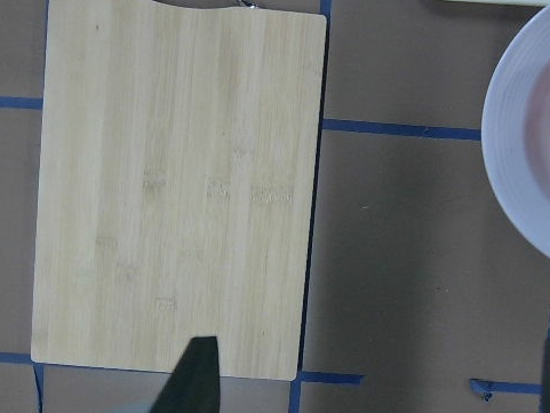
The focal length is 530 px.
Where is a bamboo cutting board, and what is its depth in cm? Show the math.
Location: (175, 175)
Opposite edges: (40, 168), (315, 187)
Apparent size = √((315 − 40)² + (187 − 168)²) = 276 px
True size ≈ 24.6 cm
Distance from the camera = focal length × true size ÷ apparent size = 530 × 24.6 ÷ 276 = 47.2 cm
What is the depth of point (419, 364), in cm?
50.3
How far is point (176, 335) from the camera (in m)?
0.486
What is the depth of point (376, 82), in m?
0.482
